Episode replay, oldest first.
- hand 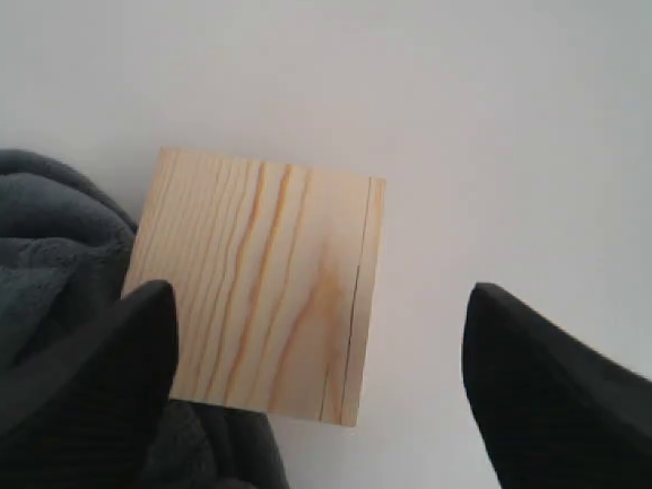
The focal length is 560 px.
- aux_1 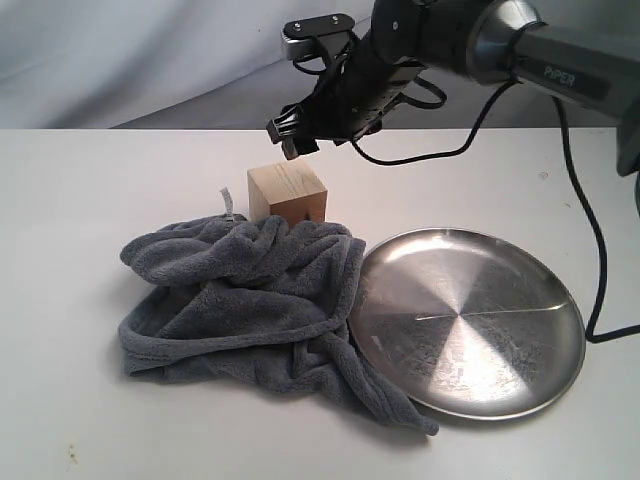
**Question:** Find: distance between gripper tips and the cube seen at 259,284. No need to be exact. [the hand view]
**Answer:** The cube seen at 259,284 lies roughly 49mm from the fingertips.

